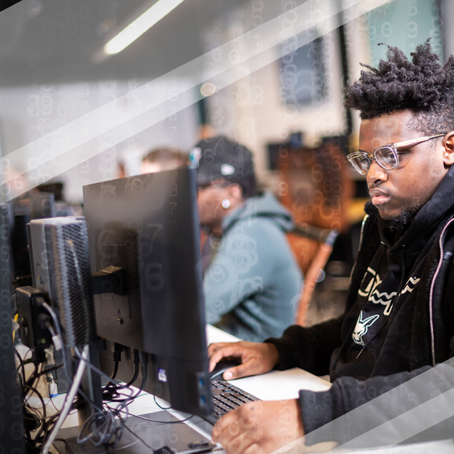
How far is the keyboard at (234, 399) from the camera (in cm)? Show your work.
Edge pixels: (212, 400), (260, 400)
True span ≈ 11.0 cm
Span in the image = 260 - 212 = 48 px
Focal length ≈ 500 px
Distance from the camera = focal length × true span / span in the image = 500 × 11.0 / 48 = 114.6 cm
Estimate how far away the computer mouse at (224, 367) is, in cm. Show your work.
Edge pixels: (209, 379), (238, 361)
True span ≈ 8.8 cm
Span in the image = √((238 - 209)² + (379 - 361)²) = 34 px
Distance from the camera = focal length × true span / span in the image = 500 × 8.8 / 34 = 129.4 cm
